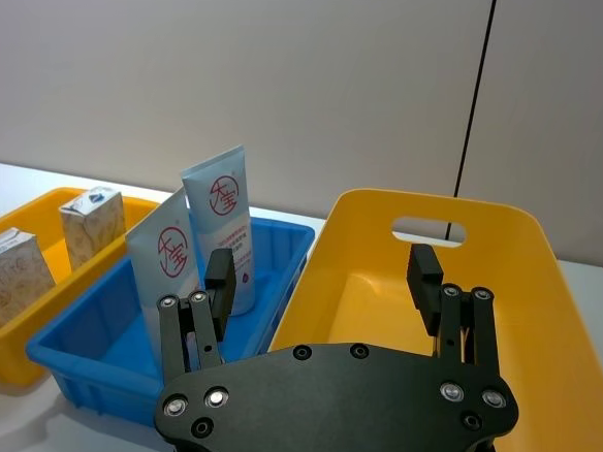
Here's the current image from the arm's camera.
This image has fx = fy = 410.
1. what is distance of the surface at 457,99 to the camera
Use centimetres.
46.5 centimetres
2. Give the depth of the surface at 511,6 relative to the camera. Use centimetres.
40.2 centimetres
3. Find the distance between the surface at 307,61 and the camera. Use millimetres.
502 millimetres
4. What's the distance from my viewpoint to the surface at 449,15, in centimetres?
42.4 centimetres
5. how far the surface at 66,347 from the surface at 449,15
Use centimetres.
49.1 centimetres
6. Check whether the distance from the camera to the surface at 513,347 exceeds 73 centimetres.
No
